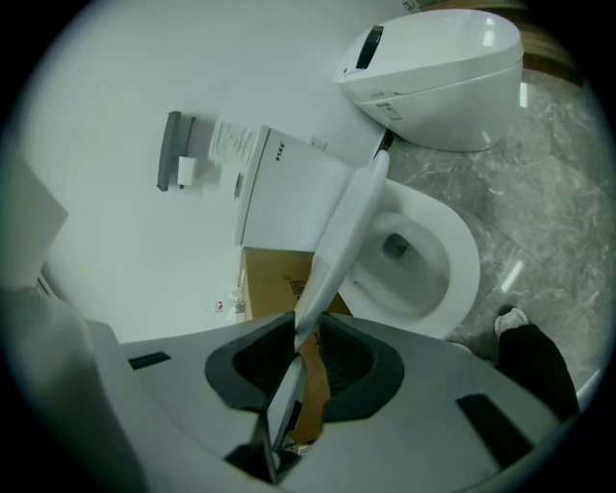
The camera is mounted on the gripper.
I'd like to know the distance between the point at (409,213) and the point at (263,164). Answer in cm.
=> 36.5
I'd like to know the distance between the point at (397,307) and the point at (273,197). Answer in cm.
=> 42.0
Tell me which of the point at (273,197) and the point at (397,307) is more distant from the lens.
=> point at (273,197)
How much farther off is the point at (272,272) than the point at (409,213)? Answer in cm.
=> 39.6
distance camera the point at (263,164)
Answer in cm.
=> 33.3
